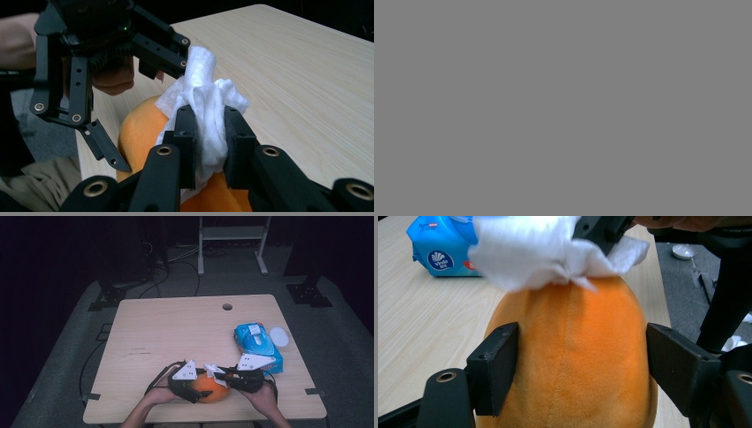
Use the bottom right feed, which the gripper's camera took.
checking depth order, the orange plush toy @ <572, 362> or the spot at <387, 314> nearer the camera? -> The orange plush toy @ <572, 362>
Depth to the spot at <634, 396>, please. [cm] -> Around 7.2 centimeters
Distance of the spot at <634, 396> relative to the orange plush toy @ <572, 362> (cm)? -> Around 2.6 centimeters
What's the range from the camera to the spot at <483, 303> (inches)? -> Around 9.8 inches
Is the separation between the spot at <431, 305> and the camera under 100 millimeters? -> Nope
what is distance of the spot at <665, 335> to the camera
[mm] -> Around 76 millimeters
